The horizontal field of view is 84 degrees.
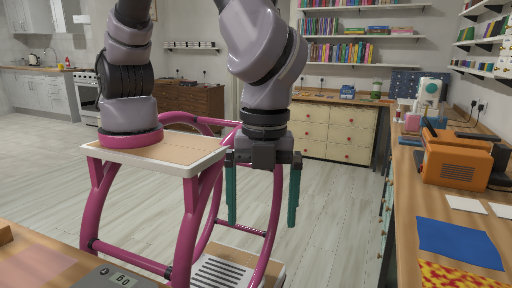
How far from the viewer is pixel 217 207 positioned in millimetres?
1537

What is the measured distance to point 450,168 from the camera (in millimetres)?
1062

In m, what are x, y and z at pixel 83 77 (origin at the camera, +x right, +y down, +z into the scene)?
(-2.719, -1.048, 4.498)

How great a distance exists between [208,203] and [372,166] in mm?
1998

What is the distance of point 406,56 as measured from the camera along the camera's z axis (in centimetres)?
320.4

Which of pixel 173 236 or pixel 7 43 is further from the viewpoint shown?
pixel 7 43

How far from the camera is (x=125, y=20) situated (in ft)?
2.104

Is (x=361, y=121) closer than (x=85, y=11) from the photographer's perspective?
Yes

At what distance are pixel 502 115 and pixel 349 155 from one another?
1.720 m

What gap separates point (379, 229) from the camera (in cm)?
215.1

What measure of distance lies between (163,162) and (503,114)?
187.1 cm

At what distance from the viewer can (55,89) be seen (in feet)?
16.143

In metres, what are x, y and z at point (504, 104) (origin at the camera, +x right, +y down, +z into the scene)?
(1.406, -0.224, 1.615)

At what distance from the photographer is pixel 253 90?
0.372 metres

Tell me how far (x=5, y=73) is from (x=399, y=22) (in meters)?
6.702

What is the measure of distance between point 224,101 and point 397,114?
103.73 inches

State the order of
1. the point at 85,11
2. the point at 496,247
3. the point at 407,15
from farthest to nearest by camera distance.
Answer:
1. the point at 85,11
2. the point at 407,15
3. the point at 496,247

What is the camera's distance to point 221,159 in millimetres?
797

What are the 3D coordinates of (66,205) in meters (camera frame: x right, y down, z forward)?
(-1.592, 0.517, 2.398)

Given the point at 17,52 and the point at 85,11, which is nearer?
the point at 85,11

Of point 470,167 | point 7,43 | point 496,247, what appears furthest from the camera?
point 7,43

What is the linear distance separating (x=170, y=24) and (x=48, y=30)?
2788mm

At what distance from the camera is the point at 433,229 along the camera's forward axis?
823 millimetres
